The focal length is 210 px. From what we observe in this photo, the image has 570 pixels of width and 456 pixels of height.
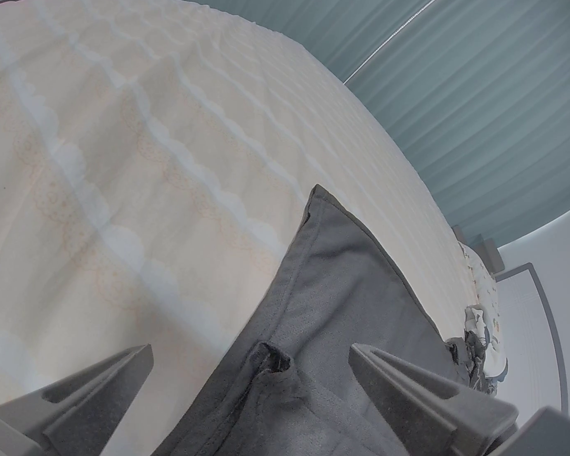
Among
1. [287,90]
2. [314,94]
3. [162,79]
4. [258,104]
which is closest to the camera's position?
[162,79]

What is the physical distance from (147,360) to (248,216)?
11.7cm

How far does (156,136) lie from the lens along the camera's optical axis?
0.450ft

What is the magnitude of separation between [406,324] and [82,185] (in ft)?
1.147

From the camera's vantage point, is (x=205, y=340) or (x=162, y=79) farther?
(x=162, y=79)

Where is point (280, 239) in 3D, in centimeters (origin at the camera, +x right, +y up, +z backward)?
(-0.3, -1.0, -17.1)

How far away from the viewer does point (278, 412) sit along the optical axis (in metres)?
0.101

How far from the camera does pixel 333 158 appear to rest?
329 mm

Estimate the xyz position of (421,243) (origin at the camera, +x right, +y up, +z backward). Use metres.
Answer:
(0.324, -0.032, -0.470)

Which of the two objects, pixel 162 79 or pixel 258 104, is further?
pixel 258 104

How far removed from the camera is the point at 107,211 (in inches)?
3.65

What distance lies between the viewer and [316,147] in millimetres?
306

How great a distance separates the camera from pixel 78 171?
3.17 inches

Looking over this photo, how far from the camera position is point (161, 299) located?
9.4 cm

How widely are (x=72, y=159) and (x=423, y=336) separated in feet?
1.414

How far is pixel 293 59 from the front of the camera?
0.585 metres

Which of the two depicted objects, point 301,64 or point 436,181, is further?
point 436,181

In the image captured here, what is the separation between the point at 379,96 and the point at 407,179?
2.918ft

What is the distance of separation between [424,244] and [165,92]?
0.575 meters

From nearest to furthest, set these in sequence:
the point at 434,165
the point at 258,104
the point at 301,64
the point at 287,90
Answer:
the point at 258,104 → the point at 287,90 → the point at 301,64 → the point at 434,165

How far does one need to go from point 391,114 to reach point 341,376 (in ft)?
5.200

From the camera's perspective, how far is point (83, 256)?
7.5 cm

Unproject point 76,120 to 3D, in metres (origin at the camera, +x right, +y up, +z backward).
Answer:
(-0.136, 0.078, -0.094)
